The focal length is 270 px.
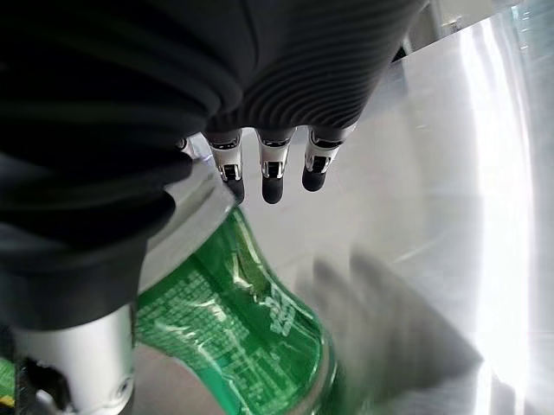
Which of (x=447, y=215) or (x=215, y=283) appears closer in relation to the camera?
(x=215, y=283)

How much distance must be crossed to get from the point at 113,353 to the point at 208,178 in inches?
2.40

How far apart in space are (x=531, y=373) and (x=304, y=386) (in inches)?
3.30

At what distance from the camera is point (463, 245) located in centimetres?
14.1

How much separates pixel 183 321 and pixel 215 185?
0.160 feet

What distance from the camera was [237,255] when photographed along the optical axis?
93 mm

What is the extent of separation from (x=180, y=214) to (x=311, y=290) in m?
0.115

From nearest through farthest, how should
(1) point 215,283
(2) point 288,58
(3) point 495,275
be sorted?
(2) point 288,58, (1) point 215,283, (3) point 495,275

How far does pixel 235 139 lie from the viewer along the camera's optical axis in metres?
0.109

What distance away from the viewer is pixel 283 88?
0.071 metres

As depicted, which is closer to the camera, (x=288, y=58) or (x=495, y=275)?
(x=288, y=58)

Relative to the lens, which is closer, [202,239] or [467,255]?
[202,239]

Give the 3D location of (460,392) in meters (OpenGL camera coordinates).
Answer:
(0.077, -0.067, -0.106)

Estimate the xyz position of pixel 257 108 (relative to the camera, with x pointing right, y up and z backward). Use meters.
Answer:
(-0.002, 0.033, -0.079)

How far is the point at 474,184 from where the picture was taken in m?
0.162

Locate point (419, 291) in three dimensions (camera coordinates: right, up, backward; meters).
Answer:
(0.078, -0.036, -0.138)

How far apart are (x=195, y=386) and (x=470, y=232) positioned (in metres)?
0.186

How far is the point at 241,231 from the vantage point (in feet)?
0.321

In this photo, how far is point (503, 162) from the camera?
16.3cm

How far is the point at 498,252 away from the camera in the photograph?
130mm

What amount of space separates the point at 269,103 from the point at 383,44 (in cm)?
3.0

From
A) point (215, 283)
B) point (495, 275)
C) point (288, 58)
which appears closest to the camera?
point (288, 58)

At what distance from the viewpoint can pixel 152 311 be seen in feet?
0.292
